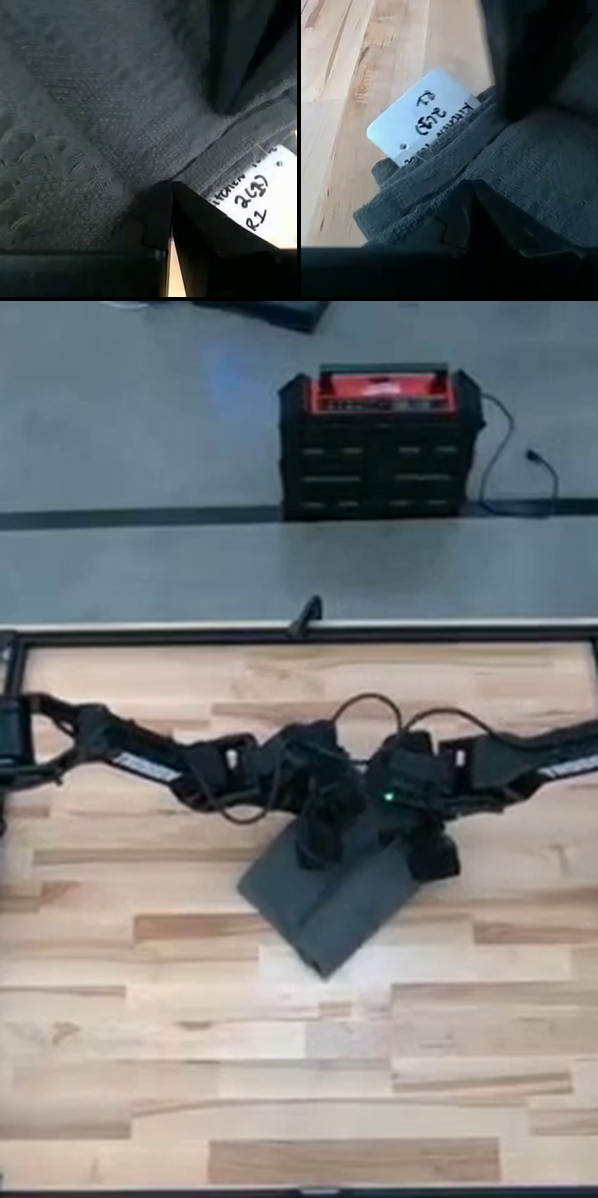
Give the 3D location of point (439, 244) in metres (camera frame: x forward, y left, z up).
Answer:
(0.059, 0.002, -0.021)

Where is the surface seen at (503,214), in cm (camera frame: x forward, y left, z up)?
(7.6, -1.5, -1.9)

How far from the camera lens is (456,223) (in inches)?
2.75

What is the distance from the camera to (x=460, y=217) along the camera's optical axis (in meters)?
0.073

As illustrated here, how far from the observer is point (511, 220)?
7.2 cm

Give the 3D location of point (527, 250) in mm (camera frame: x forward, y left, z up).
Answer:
(57, -17, -22)

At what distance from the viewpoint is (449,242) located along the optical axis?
0.060m

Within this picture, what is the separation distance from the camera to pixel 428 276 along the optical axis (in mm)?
34

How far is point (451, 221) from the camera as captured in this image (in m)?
0.070

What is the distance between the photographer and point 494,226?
7.3 cm

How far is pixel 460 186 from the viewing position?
3.92 inches

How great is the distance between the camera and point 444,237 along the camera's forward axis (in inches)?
2.46
